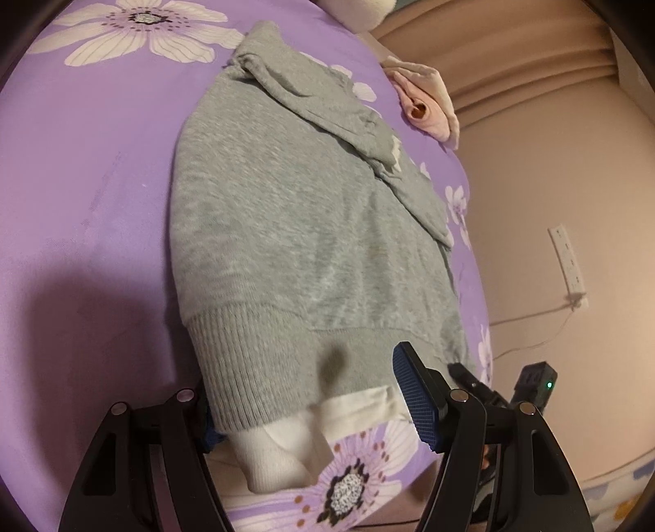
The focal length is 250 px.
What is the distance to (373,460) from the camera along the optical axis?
0.148 meters

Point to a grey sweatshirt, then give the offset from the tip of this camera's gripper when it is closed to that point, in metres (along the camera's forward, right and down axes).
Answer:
[295, 228], offset (0.023, -0.019, -0.066)

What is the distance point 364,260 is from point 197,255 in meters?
0.127

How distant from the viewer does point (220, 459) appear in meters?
0.083

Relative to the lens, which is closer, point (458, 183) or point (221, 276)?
point (221, 276)

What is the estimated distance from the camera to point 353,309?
0.161m

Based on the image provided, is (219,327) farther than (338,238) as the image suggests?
No

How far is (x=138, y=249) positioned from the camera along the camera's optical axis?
3.41 inches

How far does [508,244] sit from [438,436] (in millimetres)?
1270

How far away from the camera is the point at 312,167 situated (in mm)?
189

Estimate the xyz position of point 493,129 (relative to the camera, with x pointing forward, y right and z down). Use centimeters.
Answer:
(111.5, 105.1, -95.2)

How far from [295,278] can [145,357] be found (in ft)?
0.288

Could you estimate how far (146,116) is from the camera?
9.5 cm

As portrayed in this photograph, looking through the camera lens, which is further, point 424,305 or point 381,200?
point 381,200

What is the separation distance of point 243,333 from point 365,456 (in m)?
0.135

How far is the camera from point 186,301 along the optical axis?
0.082m

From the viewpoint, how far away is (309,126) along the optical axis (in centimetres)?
21.6

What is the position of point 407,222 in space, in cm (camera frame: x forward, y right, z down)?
(30.7, 10.4, -7.4)
